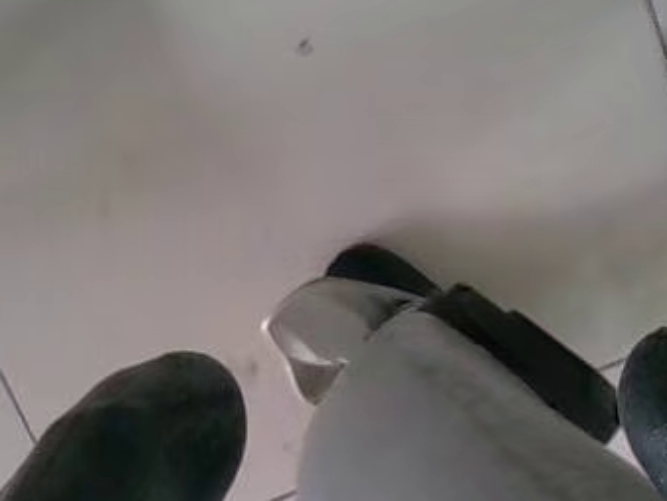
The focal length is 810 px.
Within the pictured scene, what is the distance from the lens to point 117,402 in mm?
82

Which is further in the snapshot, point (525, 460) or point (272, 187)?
point (272, 187)

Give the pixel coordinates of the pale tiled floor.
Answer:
(139, 135)

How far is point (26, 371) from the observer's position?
69.3 cm

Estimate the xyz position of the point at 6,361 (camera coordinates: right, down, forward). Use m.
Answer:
(-0.277, 0.095, 0.693)

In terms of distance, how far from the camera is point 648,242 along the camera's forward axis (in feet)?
2.130

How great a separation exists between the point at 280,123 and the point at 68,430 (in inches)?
23.28

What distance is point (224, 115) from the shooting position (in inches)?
25.98

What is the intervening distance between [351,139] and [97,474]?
594 millimetres

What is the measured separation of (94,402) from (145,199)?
603 millimetres

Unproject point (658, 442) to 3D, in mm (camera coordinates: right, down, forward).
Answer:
(38, 22, 89)

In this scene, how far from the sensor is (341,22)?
2.121ft

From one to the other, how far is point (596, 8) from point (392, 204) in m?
0.222

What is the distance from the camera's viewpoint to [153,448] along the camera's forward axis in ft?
0.254

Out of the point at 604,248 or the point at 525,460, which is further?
the point at 604,248

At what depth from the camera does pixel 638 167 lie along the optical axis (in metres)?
0.644

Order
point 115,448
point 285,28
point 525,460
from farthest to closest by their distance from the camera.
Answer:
point 285,28
point 525,460
point 115,448

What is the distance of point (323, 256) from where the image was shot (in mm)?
664
